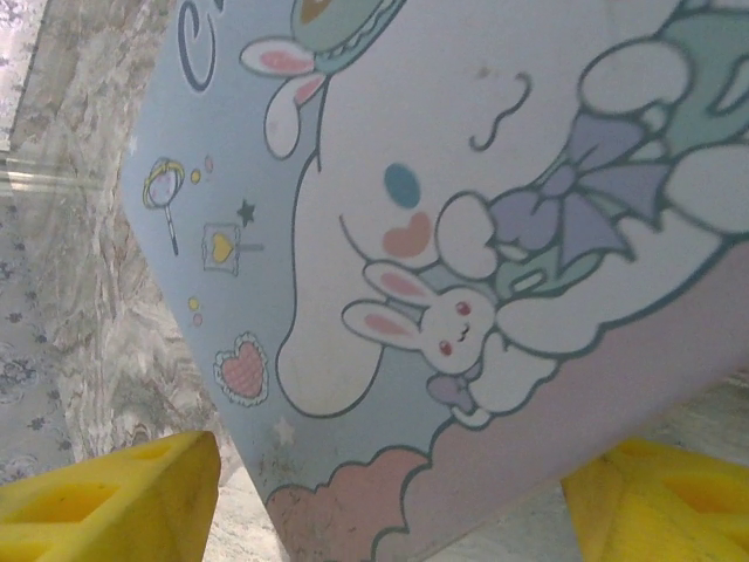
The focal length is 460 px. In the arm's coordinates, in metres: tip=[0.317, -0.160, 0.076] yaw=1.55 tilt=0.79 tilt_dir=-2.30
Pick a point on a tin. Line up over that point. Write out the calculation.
Tin: pixel (468, 176)
Going straight down, the gripper lands at: (381, 451)
Error right in the image: about 0.027 m
Error up in the image: about 0.049 m
Image right, in the arm's axes = (cos(yaw), sin(yaw)) = (cos(1.55), sin(1.55)) = (0.021, 1.000)
Image up, in the arm's axes = (-sin(yaw), cos(yaw)) = (-1.000, 0.021)
Move = error right * image right + error up * image up = 0.027 * (0.021, 1.000) + 0.049 * (-1.000, 0.021) = (-0.048, 0.028) m
Target = tip + move = (0.317, -0.160) + (-0.048, 0.028) = (0.269, -0.132) m
Distance to move = sqrt((-0.048)^2 + 0.028^2) = 0.056 m
Lined up before moving (within 0.02 m)? 0.056 >= 0.02, so no
